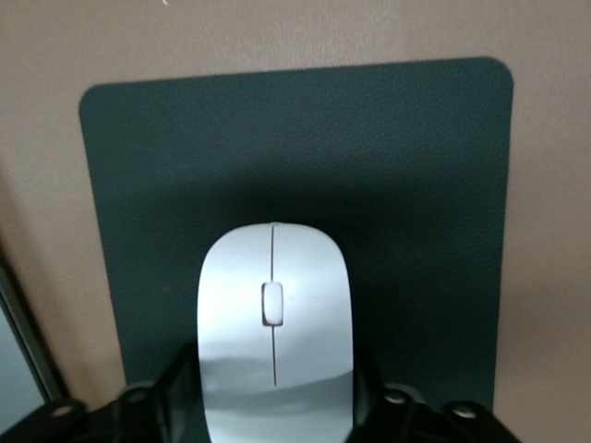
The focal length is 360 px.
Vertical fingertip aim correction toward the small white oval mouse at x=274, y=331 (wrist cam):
Up
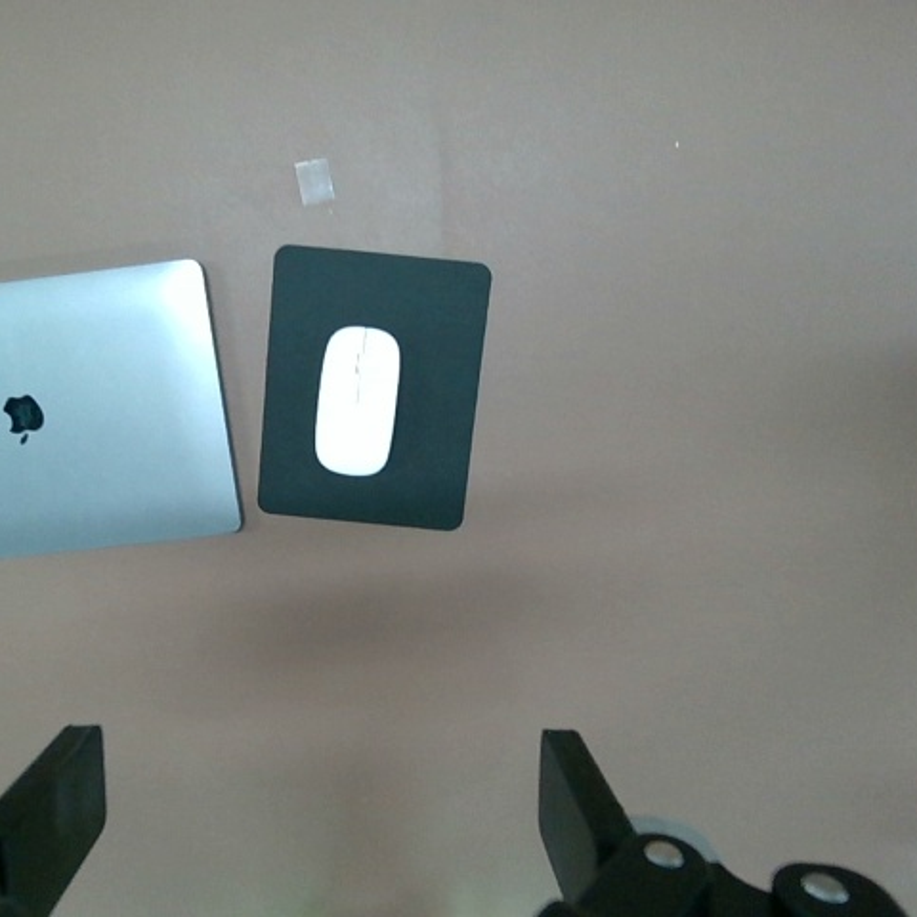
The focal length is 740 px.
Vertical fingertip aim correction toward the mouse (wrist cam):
Up
